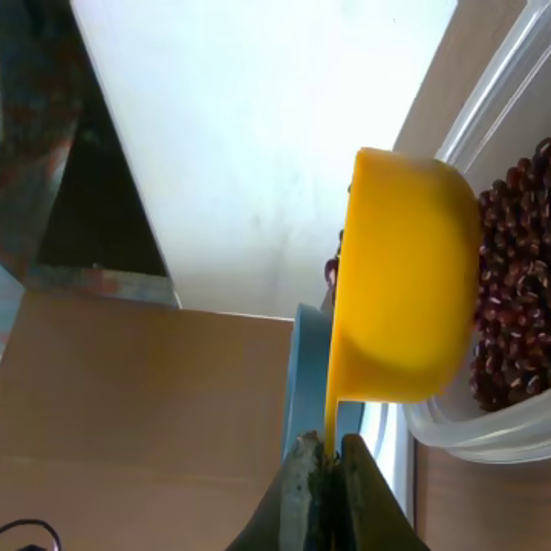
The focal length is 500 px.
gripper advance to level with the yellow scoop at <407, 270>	22 mm
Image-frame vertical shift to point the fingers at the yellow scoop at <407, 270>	up
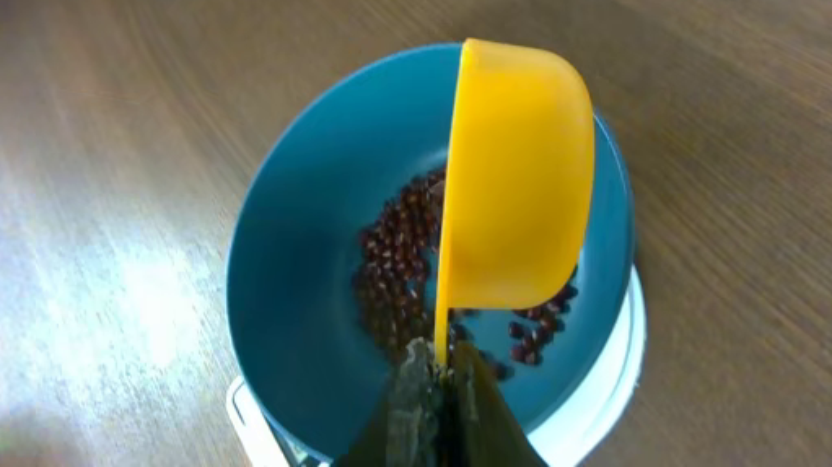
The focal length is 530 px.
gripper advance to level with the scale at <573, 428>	80 mm
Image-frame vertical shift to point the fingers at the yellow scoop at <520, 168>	up
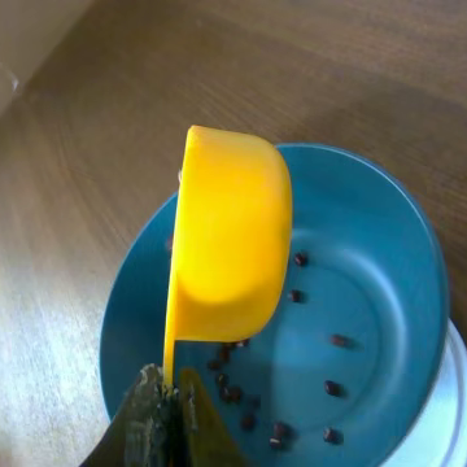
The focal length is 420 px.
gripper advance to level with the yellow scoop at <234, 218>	22 mm
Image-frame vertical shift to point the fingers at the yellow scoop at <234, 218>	up
